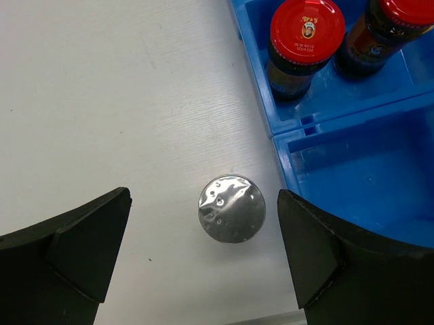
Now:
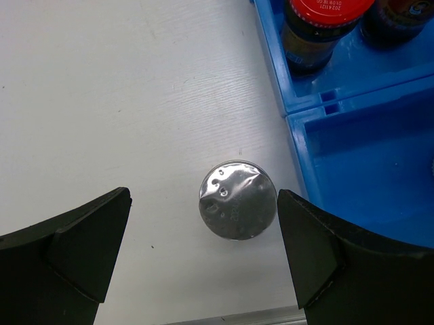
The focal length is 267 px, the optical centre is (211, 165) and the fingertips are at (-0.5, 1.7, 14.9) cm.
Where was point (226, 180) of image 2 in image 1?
[221, 191]
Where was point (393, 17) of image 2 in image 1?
[359, 55]
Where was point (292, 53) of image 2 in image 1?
[276, 83]
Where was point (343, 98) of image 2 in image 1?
[319, 122]
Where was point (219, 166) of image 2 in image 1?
[215, 179]
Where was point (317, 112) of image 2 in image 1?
[298, 134]
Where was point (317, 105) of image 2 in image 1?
[298, 128]
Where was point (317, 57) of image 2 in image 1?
[297, 87]
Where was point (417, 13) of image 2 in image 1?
[377, 53]
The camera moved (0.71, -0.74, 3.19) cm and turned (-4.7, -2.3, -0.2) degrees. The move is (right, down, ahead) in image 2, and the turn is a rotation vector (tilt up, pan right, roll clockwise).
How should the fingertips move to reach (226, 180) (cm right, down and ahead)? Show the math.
Match in image 1: (221, 191)
Lens distortion: small
With the camera's turn undone = (221, 191) rotated by (4.7, 2.3, 0.2) degrees = (232, 169)
Parallax in y = 169 − 180 = -11 px
Pixels from centre = 169 − 165 = 4 px
Depth = (focal length × move down − pixels from centre × move ahead) / parallax = (267 × (-0.74) − 4 × 3.19) / (-11) = (-197.58 − 12.76) / (-11) = -210.34 / (-11) = 19.1 cm
Right of the camera = (x − centre x) × depth / focal length = (226 − 211) × 19.1 / 267 = 1.1 cm
Down from the camera = (y − centre y) × depth / focal length = (180 − 165) × 19.1 / 267 = 1.1 cm
From the fingertips = (right, down, depth) − fingertips = (1.1, 1.1, 19.1) − (-0.5, 1.7, 14.9) = (1.6, -0.6, 4.2) cm
If I closed now, would that point be between the fingertips? no
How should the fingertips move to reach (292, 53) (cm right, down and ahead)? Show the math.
Match in image 1: (276, 83)
Lens distortion: small
With the camera's turn undone = (276, 83) rotated by (4.7, 2.3, 0.2) degrees = (290, 58)
Parallax in y = 58 − 53 = 5 px, too small to triangulate
Estimated depth ≈ 26.1 cm
Right of the camera ≈ 8.0 cm
Down from the camera ≈ -11.1 cm
From the fingertips = (right, down, depth) − fingertips = (8.0, -11.1, 26.1) − (-0.5, 1.7, 14.9) = (8.5, -12.8, 11.2) cm
If I closed now, would that point be between the fingertips? no
